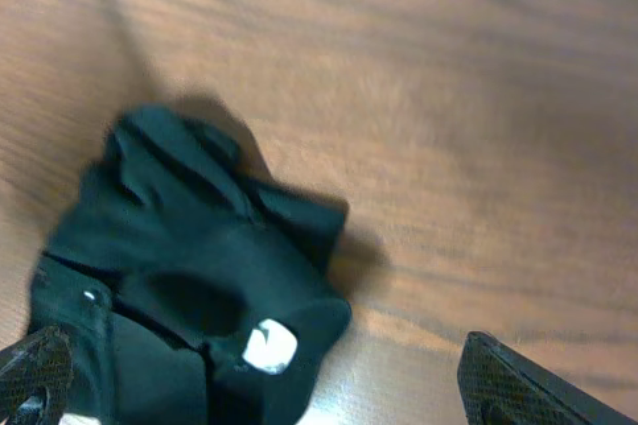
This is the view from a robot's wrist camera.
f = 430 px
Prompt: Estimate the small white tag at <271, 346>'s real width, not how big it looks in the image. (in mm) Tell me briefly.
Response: About 29 mm across.

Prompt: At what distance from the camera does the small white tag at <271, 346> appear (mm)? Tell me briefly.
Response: Maybe 264 mm.

